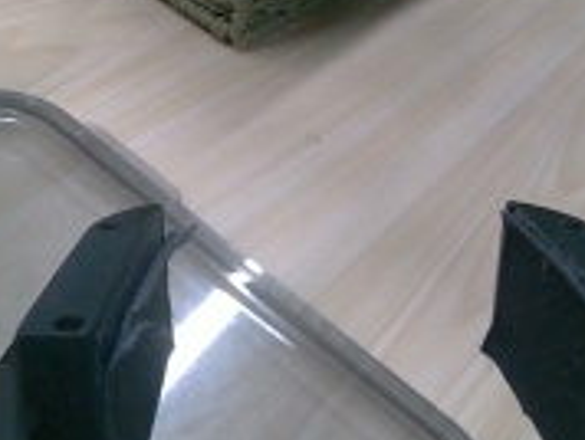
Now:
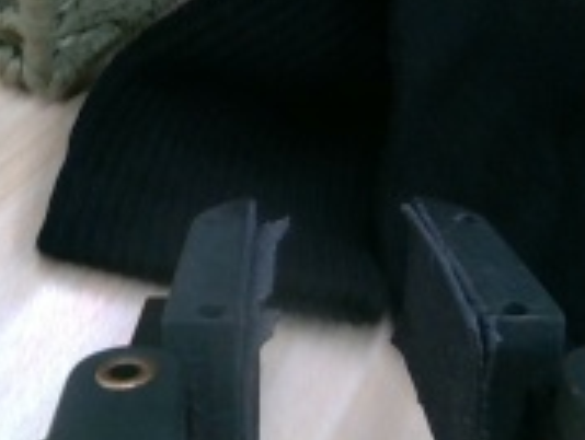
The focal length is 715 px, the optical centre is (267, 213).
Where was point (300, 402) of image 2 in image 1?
[375, 205]
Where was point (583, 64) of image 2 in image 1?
moved
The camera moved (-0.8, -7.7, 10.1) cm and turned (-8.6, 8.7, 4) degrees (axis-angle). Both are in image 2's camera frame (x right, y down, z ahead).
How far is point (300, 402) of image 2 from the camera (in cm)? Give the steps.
In image 1: (375, 205)
Lens distortion: small
Without the rotation = (375, 205) rotated by (8.6, -8.7, -4) degrees = (262, 93)
Disparity in y = 93 - 402 = -309 px
Pixels from centre = 93 - 213 = -120 px
Depth = (focal length * move down - pixels from centre * move ahead) / disparity = (715 * (-7.7) - (-120) * 10.1) / (-309) = (-5505.5 - (-1212)) / (-309) = -4293.5 / (-309) = 13.9 cm
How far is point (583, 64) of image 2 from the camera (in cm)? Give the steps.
In image 1: it moved, so can't triangulate
Depth by eye ≈ 17.3 cm
